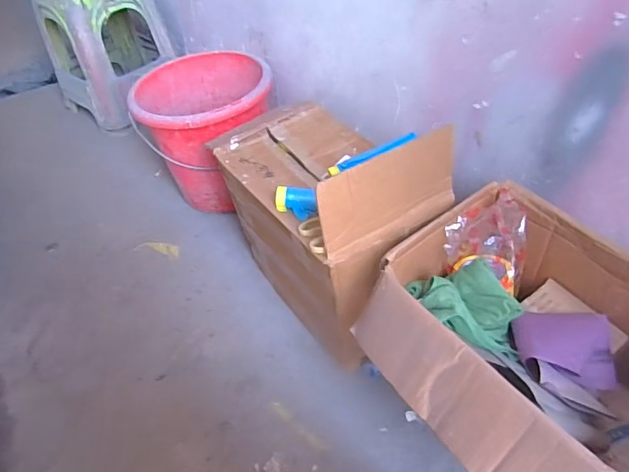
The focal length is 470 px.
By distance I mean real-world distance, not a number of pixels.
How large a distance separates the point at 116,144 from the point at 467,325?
150.3cm

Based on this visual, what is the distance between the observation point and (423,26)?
86.5cm

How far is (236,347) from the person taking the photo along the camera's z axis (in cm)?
103.5

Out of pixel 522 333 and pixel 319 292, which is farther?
pixel 319 292

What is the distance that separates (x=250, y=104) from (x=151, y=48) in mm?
1169

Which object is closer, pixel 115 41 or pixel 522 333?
pixel 522 333

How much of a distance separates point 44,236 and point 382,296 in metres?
1.140

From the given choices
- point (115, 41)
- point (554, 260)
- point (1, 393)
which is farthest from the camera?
point (115, 41)

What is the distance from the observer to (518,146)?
80.1cm

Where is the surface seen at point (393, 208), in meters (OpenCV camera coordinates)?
(0.122, -0.043, 0.730)

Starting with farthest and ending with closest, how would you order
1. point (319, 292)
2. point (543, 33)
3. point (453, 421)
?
point (319, 292), point (543, 33), point (453, 421)

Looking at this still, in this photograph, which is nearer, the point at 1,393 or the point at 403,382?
the point at 403,382

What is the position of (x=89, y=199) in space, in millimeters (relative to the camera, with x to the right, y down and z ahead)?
(-736, -119, 1540)

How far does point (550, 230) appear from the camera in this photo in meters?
0.751

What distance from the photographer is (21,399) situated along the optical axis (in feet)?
3.239

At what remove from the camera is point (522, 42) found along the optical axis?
716 millimetres

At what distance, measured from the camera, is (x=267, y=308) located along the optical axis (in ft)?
3.632

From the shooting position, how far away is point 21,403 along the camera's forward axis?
38.60 inches

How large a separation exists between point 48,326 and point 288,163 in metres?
0.719

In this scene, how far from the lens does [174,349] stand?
1.032m

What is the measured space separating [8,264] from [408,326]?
46.40 inches

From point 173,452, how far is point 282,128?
0.666 meters

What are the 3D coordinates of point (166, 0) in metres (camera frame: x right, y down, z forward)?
(-0.576, -0.913, 1.826)
